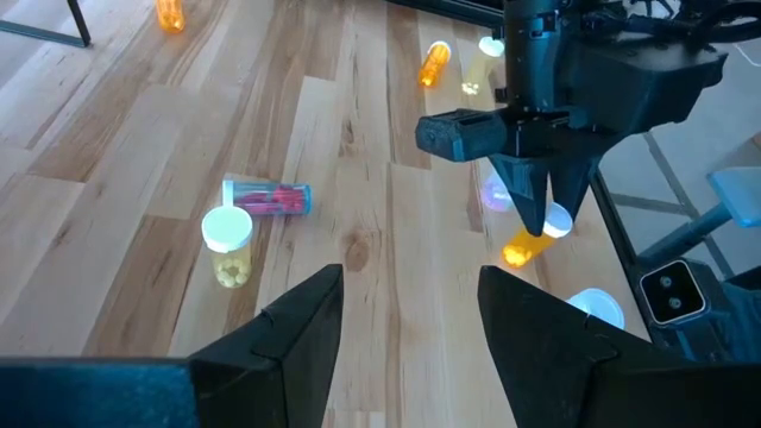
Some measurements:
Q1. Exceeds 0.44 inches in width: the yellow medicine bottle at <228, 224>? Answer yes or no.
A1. Yes

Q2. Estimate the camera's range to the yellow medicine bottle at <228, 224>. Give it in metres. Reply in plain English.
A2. Along the camera's viewing axis, the yellow medicine bottle at <228, 224> is 0.216 metres out.

